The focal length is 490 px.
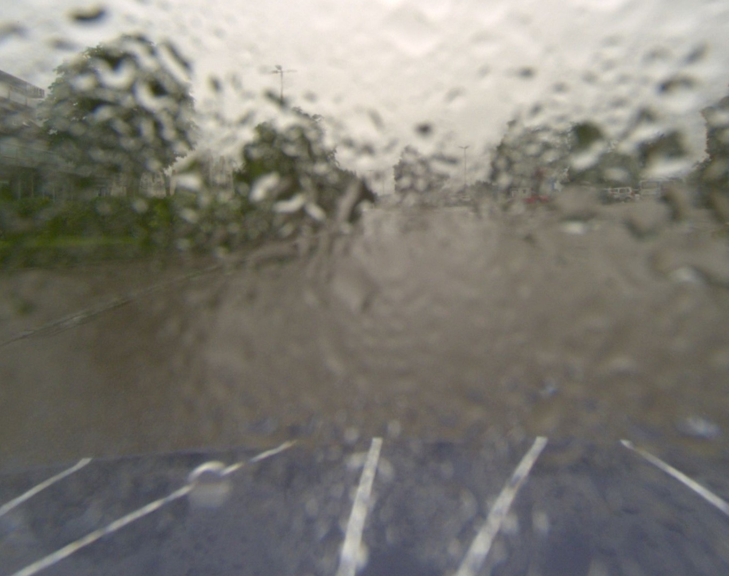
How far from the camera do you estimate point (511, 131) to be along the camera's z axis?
3414 cm

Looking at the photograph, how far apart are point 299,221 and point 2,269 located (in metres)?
11.3

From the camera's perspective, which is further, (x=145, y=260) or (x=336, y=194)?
(x=336, y=194)

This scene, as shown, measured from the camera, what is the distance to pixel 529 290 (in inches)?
310

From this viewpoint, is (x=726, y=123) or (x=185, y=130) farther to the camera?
(x=726, y=123)

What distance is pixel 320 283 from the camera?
30.3ft

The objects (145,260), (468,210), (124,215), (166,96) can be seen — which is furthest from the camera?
(468,210)

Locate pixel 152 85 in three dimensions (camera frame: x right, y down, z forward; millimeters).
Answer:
(-7227, -6872, 15750)

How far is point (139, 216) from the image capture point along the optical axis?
14.2 meters

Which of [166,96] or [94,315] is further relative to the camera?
[166,96]

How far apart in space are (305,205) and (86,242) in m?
9.55

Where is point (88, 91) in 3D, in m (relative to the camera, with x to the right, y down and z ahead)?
(-9.28, -6.61, 15.66)

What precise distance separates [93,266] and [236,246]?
378 cm

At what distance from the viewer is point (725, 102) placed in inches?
940

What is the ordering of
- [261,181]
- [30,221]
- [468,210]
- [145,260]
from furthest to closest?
[468,210], [261,181], [30,221], [145,260]

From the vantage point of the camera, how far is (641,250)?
11760mm

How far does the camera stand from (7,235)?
1475 centimetres

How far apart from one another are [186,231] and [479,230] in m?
11.2

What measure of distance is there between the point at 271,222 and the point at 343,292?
375 inches

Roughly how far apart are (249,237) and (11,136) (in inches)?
1257

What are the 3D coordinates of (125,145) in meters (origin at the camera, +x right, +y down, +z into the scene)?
(-8.08, -4.81, 16.03)

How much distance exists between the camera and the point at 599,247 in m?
12.4

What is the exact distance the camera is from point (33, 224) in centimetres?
1281
